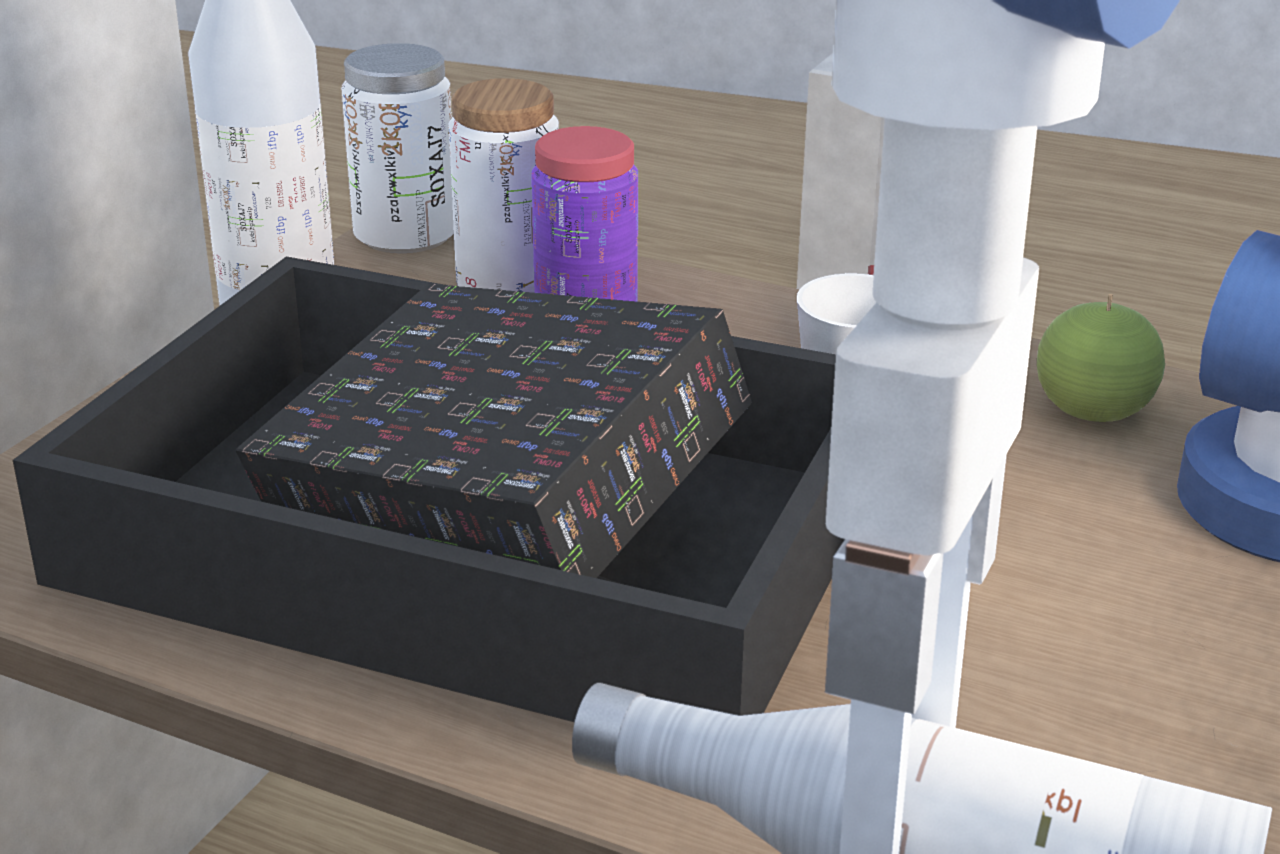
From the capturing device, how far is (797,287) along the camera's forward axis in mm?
2673

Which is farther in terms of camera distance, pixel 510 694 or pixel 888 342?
pixel 510 694

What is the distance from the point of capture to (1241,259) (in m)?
0.920

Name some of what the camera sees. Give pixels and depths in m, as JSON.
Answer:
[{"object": "box", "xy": [508, 422], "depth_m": 0.854}, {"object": "jar", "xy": [585, 214], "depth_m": 1.095}]

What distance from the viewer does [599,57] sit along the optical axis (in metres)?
3.525

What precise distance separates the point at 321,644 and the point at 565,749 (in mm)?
138

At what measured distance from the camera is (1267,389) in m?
0.915

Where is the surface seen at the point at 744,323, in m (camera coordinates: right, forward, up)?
(0.070, 1.176, 0.069)

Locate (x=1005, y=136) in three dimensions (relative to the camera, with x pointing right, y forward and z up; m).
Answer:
(0.099, 0.477, 0.078)

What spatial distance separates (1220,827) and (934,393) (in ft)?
0.588

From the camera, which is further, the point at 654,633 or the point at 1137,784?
the point at 654,633

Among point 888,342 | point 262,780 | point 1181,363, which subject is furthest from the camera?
point 1181,363

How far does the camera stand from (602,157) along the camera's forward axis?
108.5cm

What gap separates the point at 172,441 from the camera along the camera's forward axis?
0.982 m

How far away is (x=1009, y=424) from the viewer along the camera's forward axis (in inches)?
21.66

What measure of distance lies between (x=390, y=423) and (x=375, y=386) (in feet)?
0.145

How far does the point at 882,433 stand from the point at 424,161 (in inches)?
31.56

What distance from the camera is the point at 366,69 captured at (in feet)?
3.962
